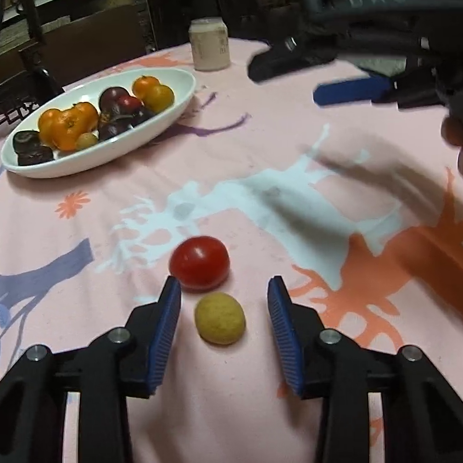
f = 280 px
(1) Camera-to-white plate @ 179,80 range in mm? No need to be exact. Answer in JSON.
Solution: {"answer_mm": 344}
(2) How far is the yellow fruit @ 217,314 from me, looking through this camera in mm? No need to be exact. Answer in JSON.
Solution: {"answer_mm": 124}
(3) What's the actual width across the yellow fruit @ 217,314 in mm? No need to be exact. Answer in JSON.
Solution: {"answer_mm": 23}
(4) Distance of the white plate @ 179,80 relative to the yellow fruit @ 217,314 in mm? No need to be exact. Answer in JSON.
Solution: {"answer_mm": 317}
